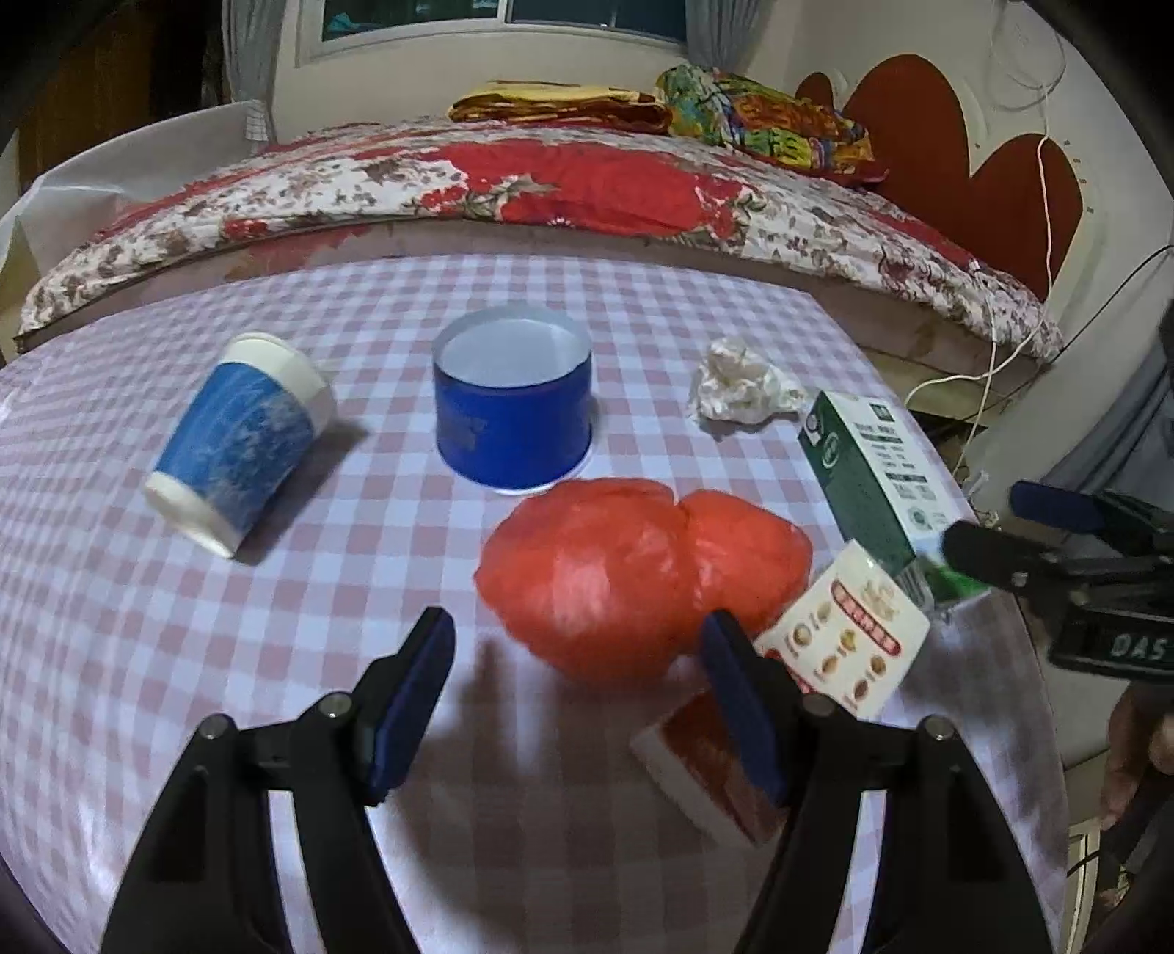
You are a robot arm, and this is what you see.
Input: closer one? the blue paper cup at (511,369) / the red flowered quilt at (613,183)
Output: The blue paper cup.
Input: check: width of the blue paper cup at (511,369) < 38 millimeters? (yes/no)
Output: No.
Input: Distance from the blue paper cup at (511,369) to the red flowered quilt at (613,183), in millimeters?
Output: Approx. 326 millimeters.
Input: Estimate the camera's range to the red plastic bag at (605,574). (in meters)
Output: Approx. 0.119 meters.
